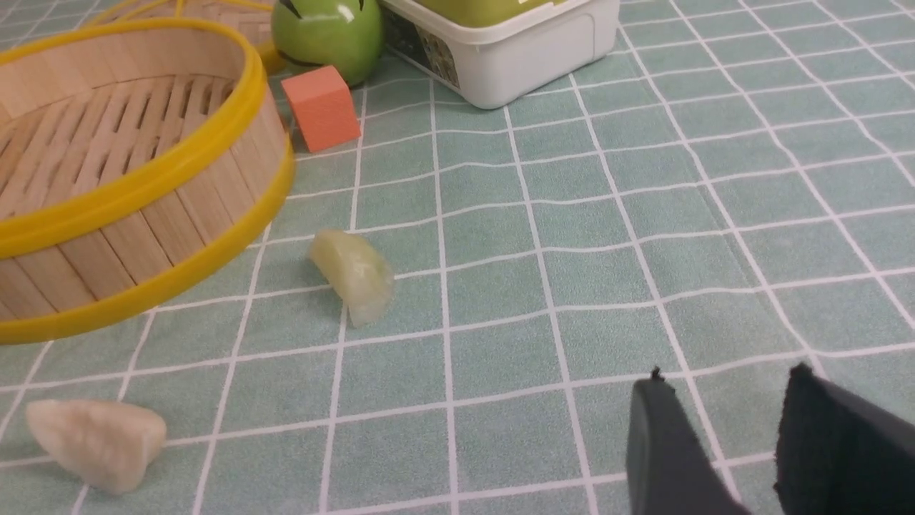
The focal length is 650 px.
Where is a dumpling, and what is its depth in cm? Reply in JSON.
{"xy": [353, 275], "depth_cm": 30.2}
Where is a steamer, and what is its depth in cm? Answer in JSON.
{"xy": [144, 171], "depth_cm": 29.7}
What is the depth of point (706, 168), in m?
0.361
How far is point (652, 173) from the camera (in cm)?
36.3
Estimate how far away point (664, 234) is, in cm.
32.6
